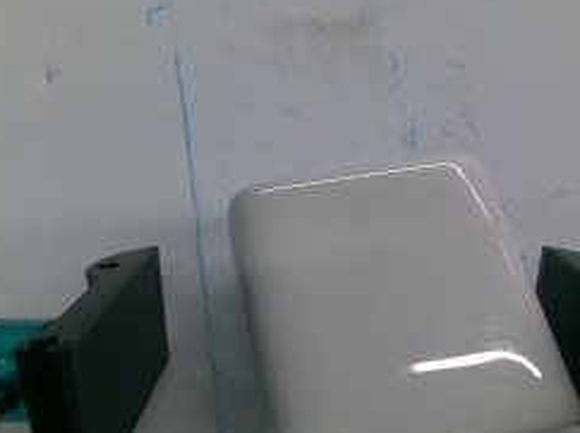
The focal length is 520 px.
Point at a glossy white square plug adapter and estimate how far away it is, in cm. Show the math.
Pixel: (408, 364)
Edge pixels: (253, 342), (527, 280)
Apparent size = sqrt((527 - 253)^2 + (342 - 280)^2) = 281 px
Physical size ≈ 4.4 cm
Distance = focal length * physical size / apparent size = 520 * 4.4 / 281 = 8.1 cm
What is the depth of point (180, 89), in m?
0.133
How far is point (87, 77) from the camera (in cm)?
13.4
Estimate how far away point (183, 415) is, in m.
0.100
